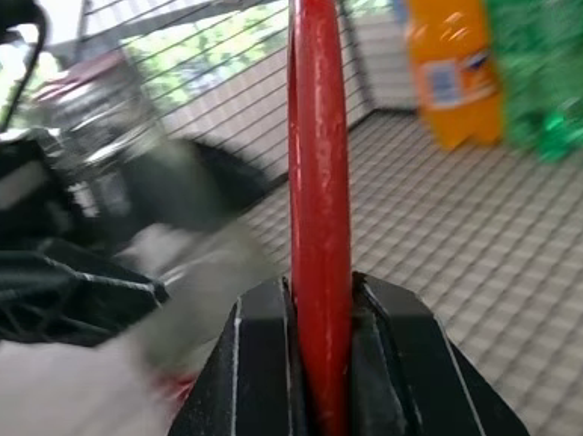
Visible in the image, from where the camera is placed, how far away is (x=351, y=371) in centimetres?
6.9

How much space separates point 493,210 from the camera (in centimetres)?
34.3

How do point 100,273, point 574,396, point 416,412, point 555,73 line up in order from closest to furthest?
point 416,412, point 100,273, point 574,396, point 555,73

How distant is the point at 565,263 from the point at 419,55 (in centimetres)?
16.0

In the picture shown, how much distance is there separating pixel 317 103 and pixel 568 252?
0.861 ft

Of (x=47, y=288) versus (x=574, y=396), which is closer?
(x=47, y=288)

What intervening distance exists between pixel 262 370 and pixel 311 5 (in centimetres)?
4.8

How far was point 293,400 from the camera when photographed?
6.3 cm

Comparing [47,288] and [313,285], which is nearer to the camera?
[313,285]

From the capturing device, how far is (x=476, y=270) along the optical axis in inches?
12.01

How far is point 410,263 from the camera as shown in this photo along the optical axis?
1.066 feet

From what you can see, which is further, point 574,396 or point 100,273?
point 574,396

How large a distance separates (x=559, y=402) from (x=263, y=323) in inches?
7.74

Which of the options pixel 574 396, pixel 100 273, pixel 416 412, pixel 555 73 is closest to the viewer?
pixel 416 412

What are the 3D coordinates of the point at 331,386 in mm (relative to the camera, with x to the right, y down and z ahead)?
(5, 20, 69)

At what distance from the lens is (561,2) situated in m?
0.31

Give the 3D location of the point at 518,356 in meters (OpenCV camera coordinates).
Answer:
(0.094, 0.058, 0.253)

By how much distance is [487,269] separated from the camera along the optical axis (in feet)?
1.00

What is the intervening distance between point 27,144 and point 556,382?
0.21 meters

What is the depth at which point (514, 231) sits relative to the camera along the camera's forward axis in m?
0.32

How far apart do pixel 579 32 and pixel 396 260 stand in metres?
0.15

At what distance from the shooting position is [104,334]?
0.15 metres

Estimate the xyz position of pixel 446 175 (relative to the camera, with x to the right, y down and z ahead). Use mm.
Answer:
(97, -26, 387)
